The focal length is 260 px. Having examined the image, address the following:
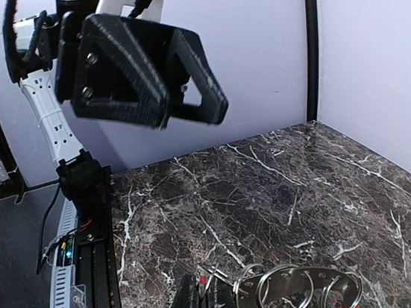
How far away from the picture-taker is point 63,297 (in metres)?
0.334

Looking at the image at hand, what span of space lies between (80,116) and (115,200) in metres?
0.462

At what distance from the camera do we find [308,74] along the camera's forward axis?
0.824m

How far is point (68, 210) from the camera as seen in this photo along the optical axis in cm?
54.4

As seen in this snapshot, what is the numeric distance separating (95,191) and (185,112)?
1.345 ft

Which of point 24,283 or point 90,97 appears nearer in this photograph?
point 90,97

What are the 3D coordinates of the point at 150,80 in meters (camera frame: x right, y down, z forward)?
(-0.025, -0.034, 0.112)

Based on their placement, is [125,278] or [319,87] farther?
[319,87]

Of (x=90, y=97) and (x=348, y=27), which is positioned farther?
(x=348, y=27)

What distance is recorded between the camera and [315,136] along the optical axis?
0.743 m

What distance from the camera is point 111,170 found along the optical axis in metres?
0.709

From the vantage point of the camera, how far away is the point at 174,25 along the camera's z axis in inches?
24.20

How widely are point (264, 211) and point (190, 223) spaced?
14.8 centimetres

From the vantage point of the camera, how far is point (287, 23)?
2.369ft

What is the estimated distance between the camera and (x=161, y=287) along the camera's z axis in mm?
358

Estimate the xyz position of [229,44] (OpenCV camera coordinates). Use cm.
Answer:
(6.9, -31.6, 69.1)

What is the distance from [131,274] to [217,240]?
164 mm
